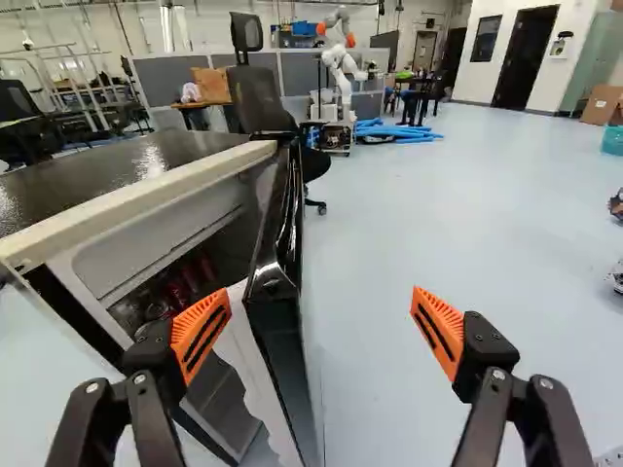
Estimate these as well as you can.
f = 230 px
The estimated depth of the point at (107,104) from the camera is 13.5ft.
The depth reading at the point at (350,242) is 5.0ft.
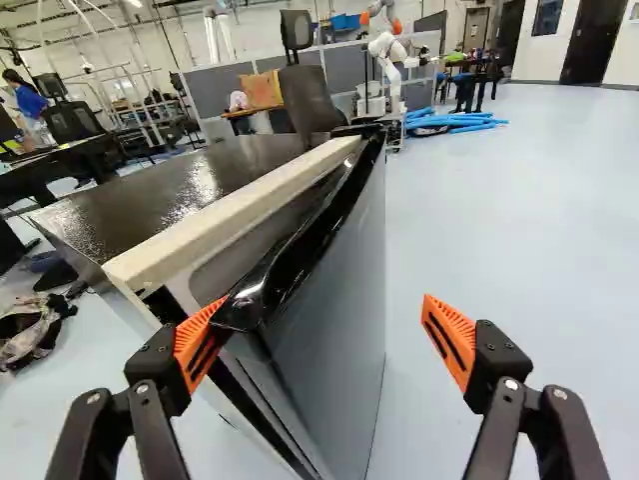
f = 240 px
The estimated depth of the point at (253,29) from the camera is 18.3ft.
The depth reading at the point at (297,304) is 0.6ft.
